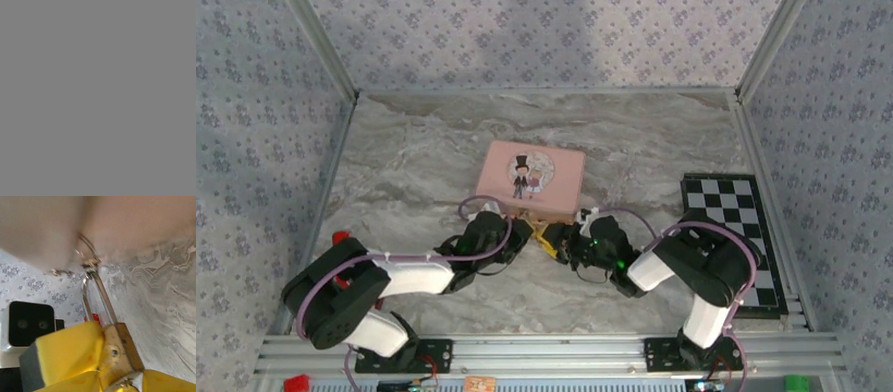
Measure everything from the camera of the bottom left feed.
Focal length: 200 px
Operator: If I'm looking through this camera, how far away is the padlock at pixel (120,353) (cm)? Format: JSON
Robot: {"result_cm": 9.2}
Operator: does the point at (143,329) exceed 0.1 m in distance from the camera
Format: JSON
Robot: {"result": true}
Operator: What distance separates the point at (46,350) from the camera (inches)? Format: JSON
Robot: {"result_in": 4.2}
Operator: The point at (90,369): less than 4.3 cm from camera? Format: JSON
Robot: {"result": false}
